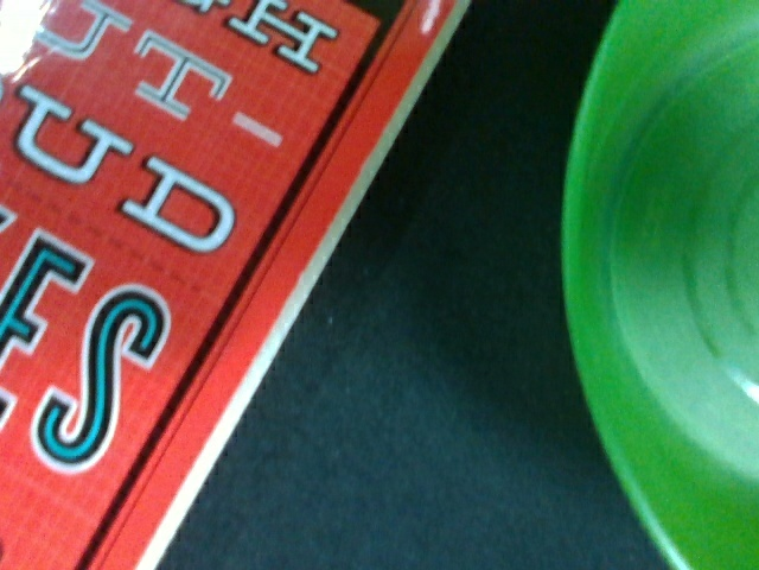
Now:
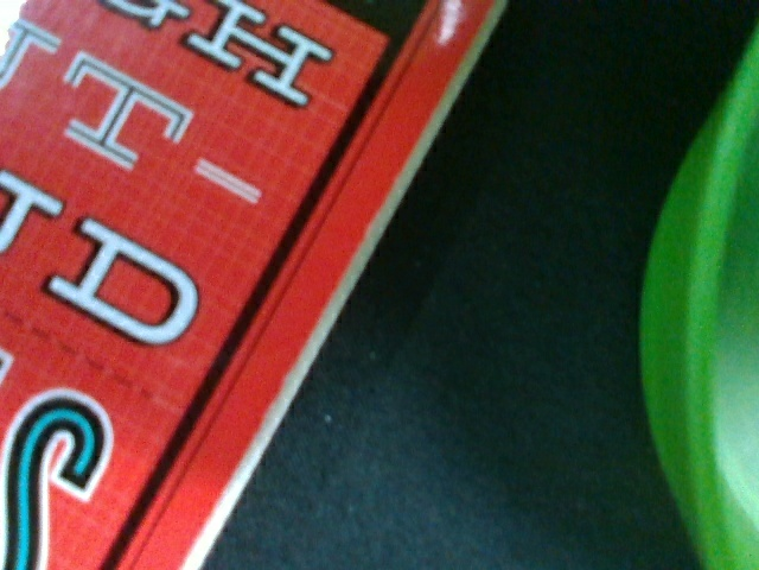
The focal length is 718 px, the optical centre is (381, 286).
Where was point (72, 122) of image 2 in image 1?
[141, 84]
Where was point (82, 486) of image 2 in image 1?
[146, 357]
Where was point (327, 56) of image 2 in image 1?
[334, 35]
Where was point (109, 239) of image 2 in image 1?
[168, 172]
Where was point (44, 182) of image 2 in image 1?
[119, 129]
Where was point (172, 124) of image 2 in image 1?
[216, 85]
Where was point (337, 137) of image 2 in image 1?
[340, 96]
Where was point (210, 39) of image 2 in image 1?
[245, 22]
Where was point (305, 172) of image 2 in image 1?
[316, 123]
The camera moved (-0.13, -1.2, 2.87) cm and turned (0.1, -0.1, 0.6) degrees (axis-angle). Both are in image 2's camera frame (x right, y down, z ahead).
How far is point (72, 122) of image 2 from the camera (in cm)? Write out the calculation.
Match in image 1: (141, 84)
Lens distortion: small
Without the rotation = (141, 84) rotated by (-0.1, 0.1, -0.6) degrees = (140, 88)
Parallax in x = 140 - 72 = 68 px
Pixels from centre = 140 - 381 = -241 px
Depth = (focal length * move right - pixels from centre * move ahead) / parallax = (718 * (-0.13) - (-241) * 2.87) / 68 = (-93.34 - (-691.67)) / 68 = 598.33 / 68 = 8.8 cm
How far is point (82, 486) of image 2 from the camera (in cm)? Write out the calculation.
Match in image 1: (146, 357)
Lens distortion: small
Without the rotation = (146, 357) rotated by (-0.1, 0.1, -0.6) degrees = (148, 361)
Parallax in y = 361 - 486 = -125 px
Pixels from centre = 361 - 286 = 75 px
Depth = (focal length * move down - pixels from centre * move ahead) / parallax = (718 * (-1.2) - 75 * 2.87) / (-125) = (-861.6 - 215.25) / (-125) = -1076.85 / (-125) = 8.6 cm
